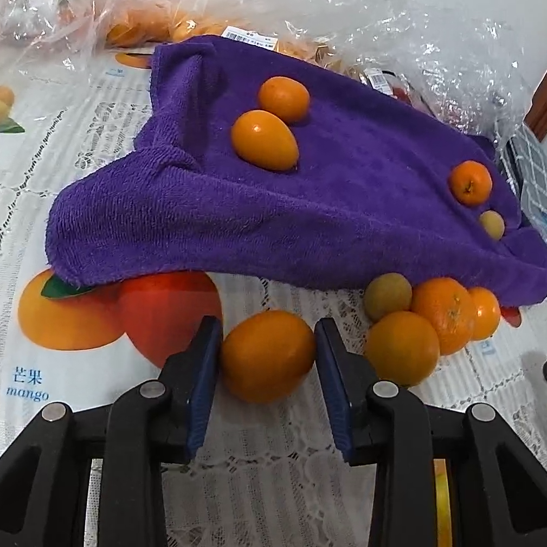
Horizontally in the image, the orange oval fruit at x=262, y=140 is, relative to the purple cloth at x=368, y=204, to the left.
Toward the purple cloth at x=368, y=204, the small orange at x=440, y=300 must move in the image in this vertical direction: up.
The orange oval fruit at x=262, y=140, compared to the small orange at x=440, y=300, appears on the left side in the image.
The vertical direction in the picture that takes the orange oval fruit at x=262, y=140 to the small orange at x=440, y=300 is down.
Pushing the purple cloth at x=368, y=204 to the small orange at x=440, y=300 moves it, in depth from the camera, closer
